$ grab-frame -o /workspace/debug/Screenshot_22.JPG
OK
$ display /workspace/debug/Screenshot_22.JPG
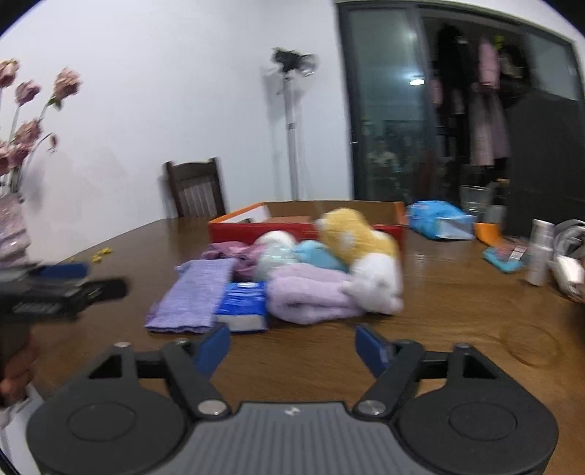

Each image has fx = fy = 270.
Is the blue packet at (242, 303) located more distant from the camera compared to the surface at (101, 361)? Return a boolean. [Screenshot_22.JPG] True
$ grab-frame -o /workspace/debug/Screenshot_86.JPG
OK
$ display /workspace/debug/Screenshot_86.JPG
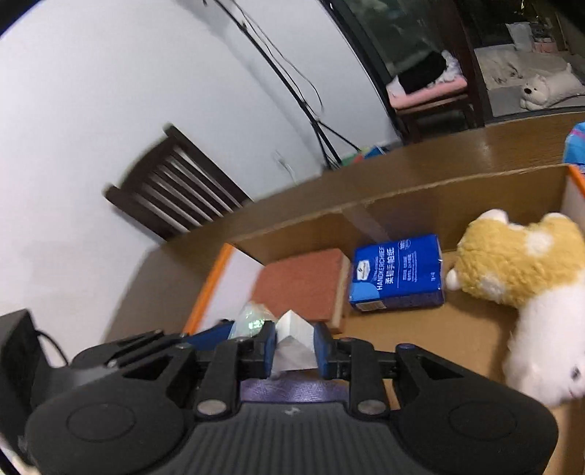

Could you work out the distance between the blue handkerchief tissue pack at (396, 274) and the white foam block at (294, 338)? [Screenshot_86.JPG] 10.6cm.
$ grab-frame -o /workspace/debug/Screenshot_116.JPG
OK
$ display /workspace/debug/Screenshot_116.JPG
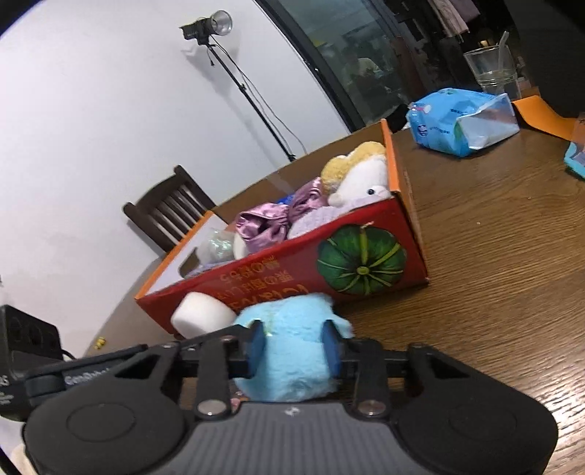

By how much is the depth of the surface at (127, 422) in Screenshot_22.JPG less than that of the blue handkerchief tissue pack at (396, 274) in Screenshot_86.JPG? 15.2cm.
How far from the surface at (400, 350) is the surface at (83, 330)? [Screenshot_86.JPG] 78.3cm.
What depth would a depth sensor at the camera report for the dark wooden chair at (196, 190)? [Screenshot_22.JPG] 117.5cm.
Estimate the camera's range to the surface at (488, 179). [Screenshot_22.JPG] 262.0cm.
